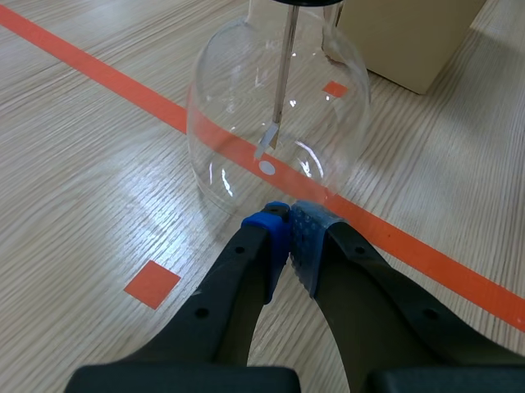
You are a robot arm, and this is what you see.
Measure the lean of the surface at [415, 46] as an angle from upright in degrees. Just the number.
0

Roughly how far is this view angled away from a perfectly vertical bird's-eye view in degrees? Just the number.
36

